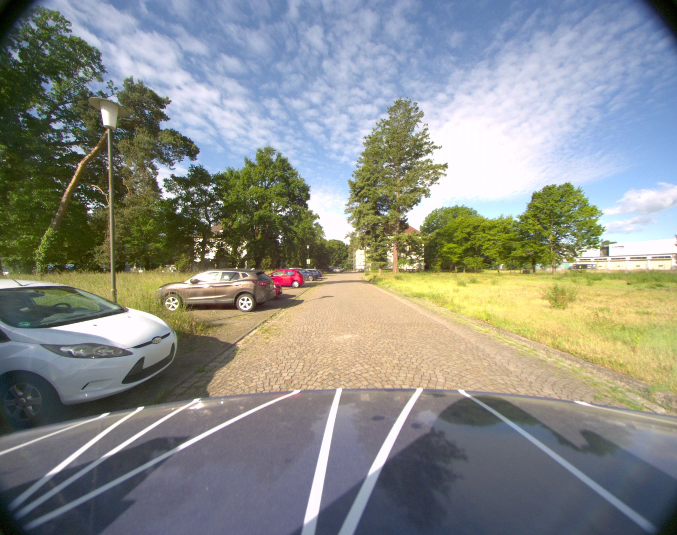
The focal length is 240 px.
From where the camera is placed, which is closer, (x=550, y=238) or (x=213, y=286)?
(x=213, y=286)

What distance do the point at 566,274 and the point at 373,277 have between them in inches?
798

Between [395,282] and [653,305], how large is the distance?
13.5 meters

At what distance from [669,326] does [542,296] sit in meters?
6.92

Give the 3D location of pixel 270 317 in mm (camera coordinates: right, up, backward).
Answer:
(-2436, -1682, -8418)

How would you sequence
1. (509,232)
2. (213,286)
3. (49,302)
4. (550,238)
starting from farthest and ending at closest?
(509,232), (550,238), (213,286), (49,302)

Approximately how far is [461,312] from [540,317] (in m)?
2.16

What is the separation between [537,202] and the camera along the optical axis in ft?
99.2

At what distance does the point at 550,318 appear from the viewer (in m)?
7.18

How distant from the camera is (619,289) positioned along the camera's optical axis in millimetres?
14333

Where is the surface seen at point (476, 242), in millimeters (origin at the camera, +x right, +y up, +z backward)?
(23727, 4853, -41211)

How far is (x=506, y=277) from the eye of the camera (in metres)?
27.0

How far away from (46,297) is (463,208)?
68.9 meters

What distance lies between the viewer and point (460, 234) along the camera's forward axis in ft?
142

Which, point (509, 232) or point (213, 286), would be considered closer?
point (213, 286)

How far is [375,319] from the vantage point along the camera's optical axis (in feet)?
24.4

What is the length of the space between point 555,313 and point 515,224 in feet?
108

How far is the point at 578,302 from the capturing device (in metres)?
9.89

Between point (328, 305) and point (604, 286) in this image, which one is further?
point (604, 286)

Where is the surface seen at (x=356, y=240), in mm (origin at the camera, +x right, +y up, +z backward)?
(3088, 5670, -45018)

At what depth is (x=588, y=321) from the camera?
6.69 metres

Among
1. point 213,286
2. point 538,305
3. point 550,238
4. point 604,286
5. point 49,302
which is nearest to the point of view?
point 49,302

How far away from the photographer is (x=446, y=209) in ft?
206
